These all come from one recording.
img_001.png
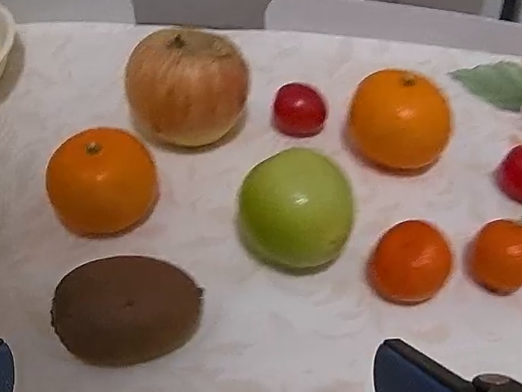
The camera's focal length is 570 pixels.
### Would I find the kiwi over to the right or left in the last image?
Left.

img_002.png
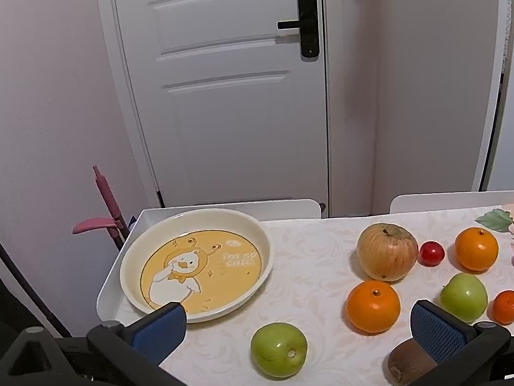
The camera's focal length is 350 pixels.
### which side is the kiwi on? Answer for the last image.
Right.

